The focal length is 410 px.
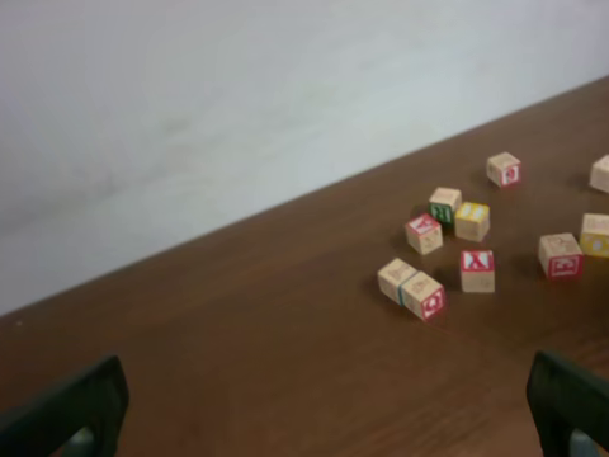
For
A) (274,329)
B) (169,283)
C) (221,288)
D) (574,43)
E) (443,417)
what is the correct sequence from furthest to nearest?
1. (574,43)
2. (169,283)
3. (221,288)
4. (274,329)
5. (443,417)

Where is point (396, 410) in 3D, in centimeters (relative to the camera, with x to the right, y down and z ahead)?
(7.8, 15.4, 34.2)

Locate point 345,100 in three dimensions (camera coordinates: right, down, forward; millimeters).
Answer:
(60, -183, 587)

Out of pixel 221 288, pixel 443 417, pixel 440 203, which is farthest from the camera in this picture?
pixel 221 288

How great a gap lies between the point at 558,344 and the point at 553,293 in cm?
5.8

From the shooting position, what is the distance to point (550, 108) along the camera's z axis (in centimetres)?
64.4

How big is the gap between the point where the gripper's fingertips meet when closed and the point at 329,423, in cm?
29.0

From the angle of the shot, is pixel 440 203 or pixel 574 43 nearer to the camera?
pixel 440 203

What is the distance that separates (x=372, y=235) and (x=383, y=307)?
122mm

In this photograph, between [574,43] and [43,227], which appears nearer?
[43,227]

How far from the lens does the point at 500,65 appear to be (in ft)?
2.019

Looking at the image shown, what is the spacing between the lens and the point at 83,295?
2.015ft

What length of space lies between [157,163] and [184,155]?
37 millimetres

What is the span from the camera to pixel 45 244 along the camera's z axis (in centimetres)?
59.4

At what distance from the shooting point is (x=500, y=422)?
0.309 m

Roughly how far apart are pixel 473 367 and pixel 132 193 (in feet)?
1.582

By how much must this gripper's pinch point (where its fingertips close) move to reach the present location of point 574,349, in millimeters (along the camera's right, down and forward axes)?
(224, 69, 239)

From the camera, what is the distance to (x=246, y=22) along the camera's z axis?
50.5cm

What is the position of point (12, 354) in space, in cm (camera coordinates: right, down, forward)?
(-37.9, 16.4, 55.5)

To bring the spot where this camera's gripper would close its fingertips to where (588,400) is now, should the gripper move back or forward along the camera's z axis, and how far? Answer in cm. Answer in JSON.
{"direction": "back", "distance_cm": 2.4}

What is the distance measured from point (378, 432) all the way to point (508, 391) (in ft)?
0.364

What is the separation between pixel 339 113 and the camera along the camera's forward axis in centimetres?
59.6

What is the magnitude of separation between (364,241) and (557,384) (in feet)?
1.457

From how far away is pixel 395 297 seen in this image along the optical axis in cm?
42.5

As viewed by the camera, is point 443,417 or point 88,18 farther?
point 88,18

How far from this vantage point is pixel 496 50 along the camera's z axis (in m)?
0.601

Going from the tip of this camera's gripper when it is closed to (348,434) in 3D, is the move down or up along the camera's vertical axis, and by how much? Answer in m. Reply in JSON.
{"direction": "down", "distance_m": 0.137}
